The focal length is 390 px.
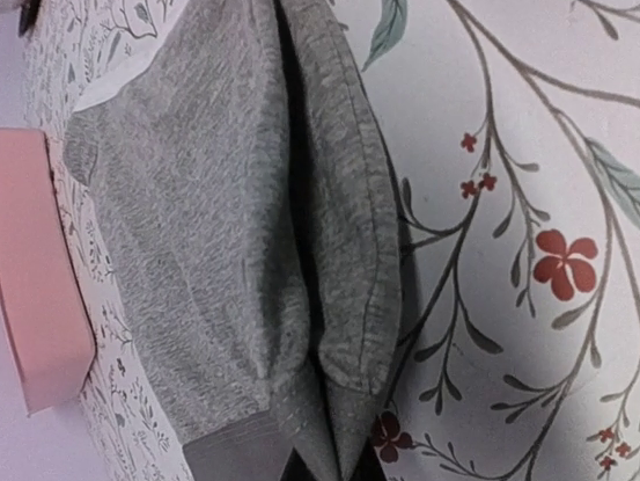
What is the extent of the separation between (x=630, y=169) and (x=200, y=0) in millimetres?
158

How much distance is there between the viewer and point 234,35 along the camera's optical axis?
0.12 m

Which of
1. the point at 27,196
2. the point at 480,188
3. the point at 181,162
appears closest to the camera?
the point at 480,188

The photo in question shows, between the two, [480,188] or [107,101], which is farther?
[107,101]

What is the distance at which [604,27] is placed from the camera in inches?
2.38

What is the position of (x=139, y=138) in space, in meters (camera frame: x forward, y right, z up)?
(0.173, -0.087, 0.049)

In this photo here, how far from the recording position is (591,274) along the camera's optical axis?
72mm

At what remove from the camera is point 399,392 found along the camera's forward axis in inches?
4.31

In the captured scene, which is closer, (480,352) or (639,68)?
(639,68)

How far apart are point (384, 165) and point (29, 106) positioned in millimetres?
637

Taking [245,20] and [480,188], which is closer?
[480,188]

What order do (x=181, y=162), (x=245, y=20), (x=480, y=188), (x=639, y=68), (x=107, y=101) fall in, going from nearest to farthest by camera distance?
1. (x=639, y=68)
2. (x=480, y=188)
3. (x=245, y=20)
4. (x=181, y=162)
5. (x=107, y=101)

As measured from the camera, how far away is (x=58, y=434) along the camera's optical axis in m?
0.45

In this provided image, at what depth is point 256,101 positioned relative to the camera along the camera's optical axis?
0.11 metres

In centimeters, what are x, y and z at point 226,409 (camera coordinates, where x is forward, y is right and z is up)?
(15.4, -4.0, -7.1)

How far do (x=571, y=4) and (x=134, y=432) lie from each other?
394mm

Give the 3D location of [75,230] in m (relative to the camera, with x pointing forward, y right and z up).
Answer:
(0.314, -0.223, 0.010)

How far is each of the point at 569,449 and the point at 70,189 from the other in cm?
39.4

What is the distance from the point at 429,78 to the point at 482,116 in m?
0.02

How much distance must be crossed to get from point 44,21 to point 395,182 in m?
0.59

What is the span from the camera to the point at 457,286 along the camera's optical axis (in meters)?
0.09

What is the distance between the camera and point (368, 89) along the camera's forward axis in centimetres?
10.3

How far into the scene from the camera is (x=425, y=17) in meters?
0.09
